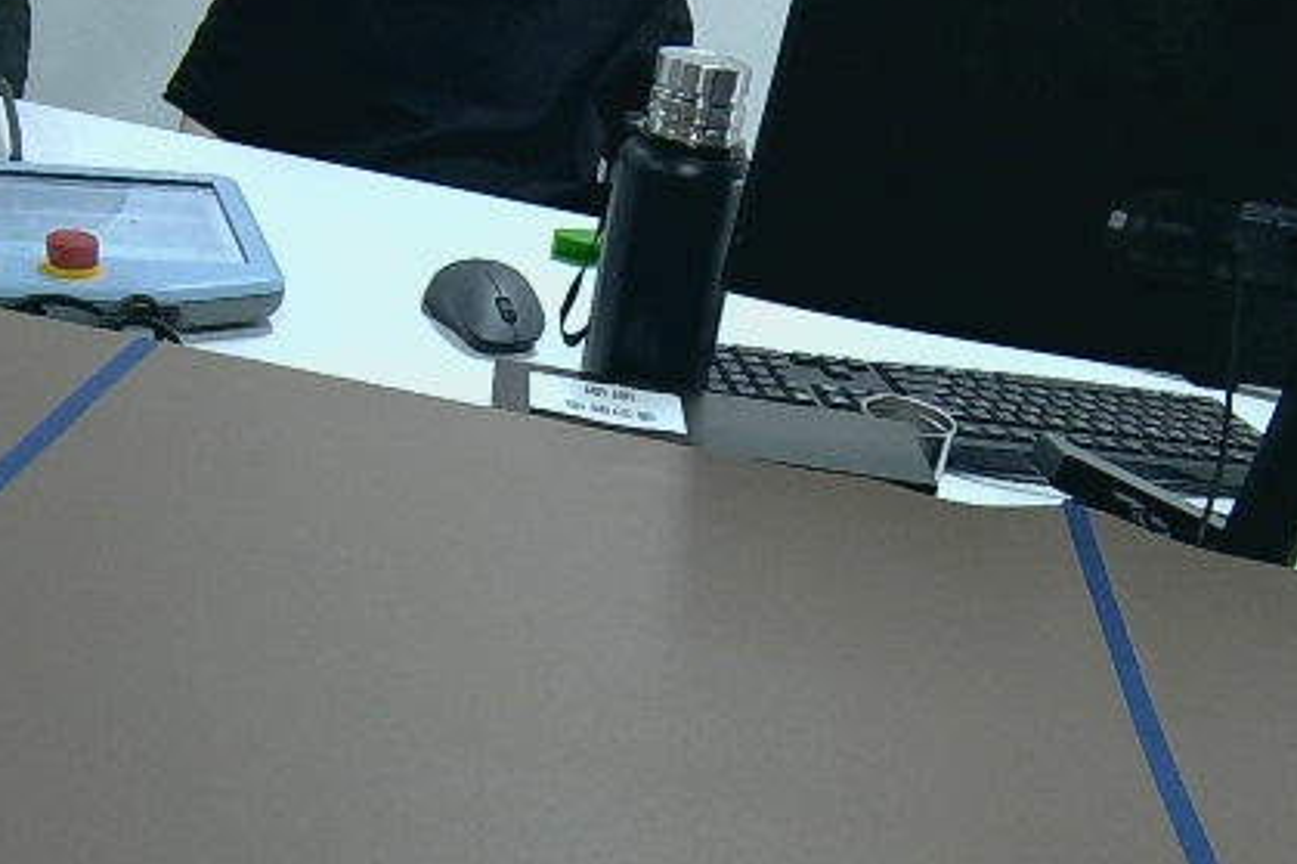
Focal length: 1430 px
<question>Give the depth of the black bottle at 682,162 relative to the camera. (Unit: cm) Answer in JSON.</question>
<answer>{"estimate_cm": 68.9}</answer>
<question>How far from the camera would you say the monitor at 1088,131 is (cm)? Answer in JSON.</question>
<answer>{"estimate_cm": 64.6}</answer>
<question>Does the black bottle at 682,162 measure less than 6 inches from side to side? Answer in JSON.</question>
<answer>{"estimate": true}</answer>
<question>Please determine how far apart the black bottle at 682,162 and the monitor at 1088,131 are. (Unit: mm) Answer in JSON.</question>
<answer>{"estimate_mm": 187}</answer>
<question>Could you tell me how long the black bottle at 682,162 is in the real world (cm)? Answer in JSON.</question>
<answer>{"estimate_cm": 16.3}</answer>
